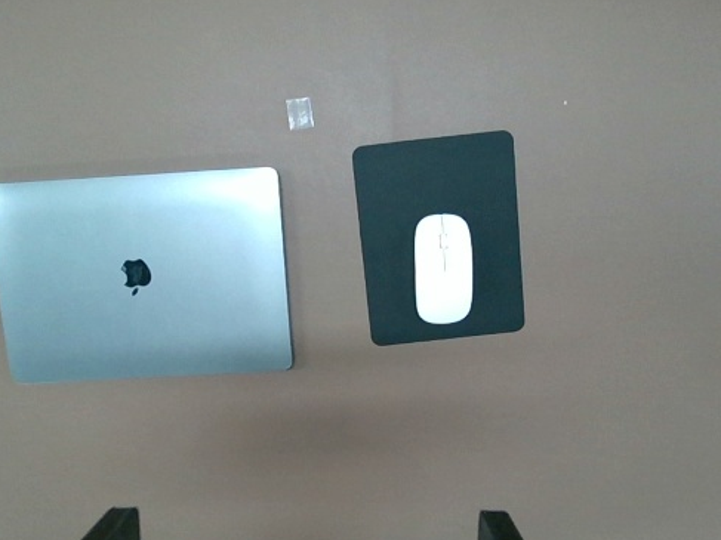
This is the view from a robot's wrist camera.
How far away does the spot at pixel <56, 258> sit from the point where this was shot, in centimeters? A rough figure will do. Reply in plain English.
From the viewpoint of this photo, the spot at pixel <56, 258> is 58cm away.
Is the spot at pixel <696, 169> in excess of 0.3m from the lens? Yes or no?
Yes
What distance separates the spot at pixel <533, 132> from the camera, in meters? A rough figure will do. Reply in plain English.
In this image, the depth of the spot at pixel <533, 132> is roughly 0.59m.
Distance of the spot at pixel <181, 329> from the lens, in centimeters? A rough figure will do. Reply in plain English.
Seen from the camera, the spot at pixel <181, 329> lies at a depth of 59cm.
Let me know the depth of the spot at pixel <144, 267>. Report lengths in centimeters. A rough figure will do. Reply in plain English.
The spot at pixel <144, 267> sits 58cm from the camera.
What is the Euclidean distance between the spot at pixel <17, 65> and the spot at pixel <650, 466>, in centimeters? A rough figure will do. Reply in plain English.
The 3D distance between the spot at pixel <17, 65> and the spot at pixel <650, 466> comes to 79cm.
